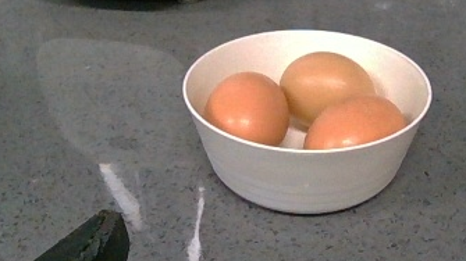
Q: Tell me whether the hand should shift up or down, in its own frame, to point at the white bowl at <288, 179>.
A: Down
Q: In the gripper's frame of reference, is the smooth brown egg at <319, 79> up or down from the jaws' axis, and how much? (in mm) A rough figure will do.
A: Down by 61 millimeters
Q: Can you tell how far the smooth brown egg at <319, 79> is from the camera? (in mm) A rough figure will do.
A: 283 millimeters
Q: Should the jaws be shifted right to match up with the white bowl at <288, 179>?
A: No
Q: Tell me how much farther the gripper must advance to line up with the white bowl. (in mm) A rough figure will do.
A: 108 millimeters
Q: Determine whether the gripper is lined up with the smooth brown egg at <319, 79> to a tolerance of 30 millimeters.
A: No
